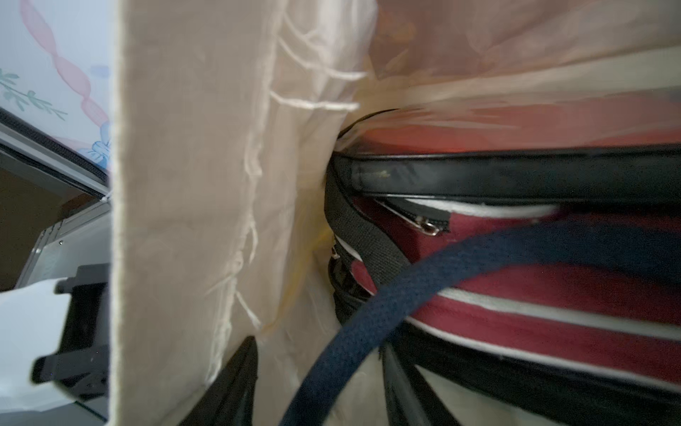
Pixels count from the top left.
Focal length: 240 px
the spot at pixel column 241, row 376 z-depth: 77 mm
the spot at pixel column 242, row 348-the spot at pixel column 208, row 408 closer to camera: the spot at pixel column 208, row 408
the spot at pixel column 190, row 398 distance to camera: 74 mm
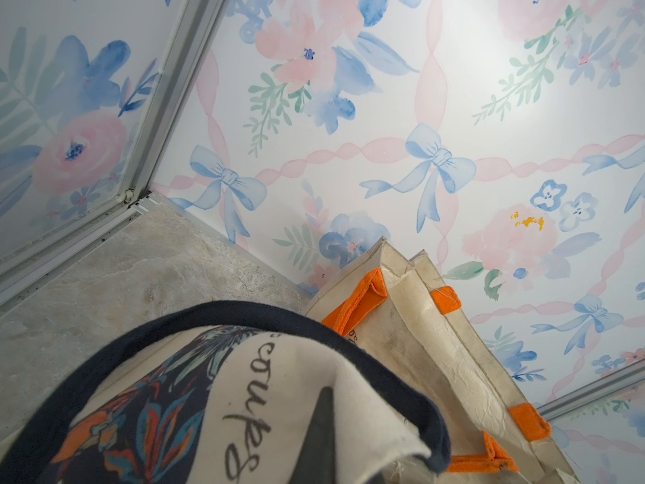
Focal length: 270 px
the spot at pixel column 458, row 247 z-depth: 556 mm
the spot at pixel column 398, row 339-the spot at pixel column 475, row 236 closer to camera: the spot at pixel column 398, row 339
the spot at pixel column 67, row 68 distance to camera: 273 mm
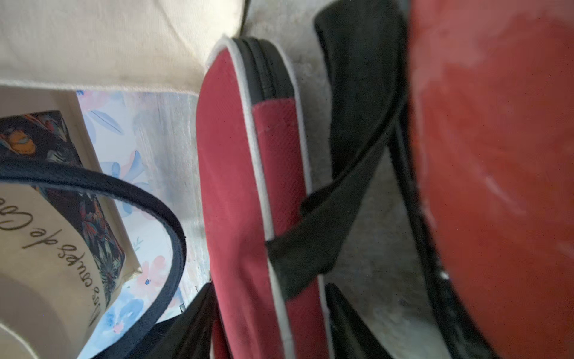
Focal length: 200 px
the spot at pixel column 376, row 314 z-depth: 100 mm
the spot at pixel column 117, row 328-the spot at pixel column 275, row 93 closer to camera: the spot at pixel column 275, row 93
the spot at pixel column 212, row 308 distance to camera: 90 mm
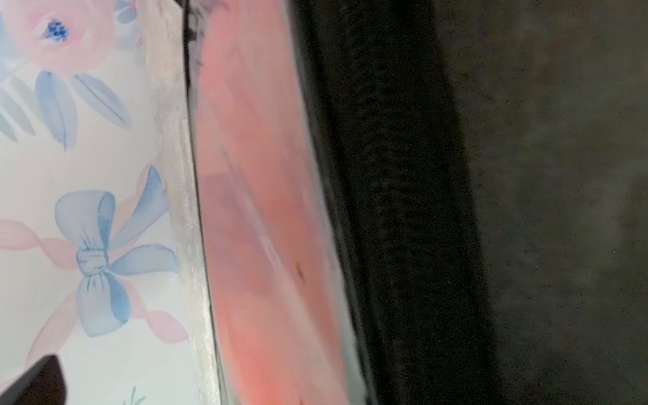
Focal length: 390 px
the spot at pixel column 185, row 263 z-depth: 406 mm
the spot at pixel column 66, row 215 distance to camera: 392 mm
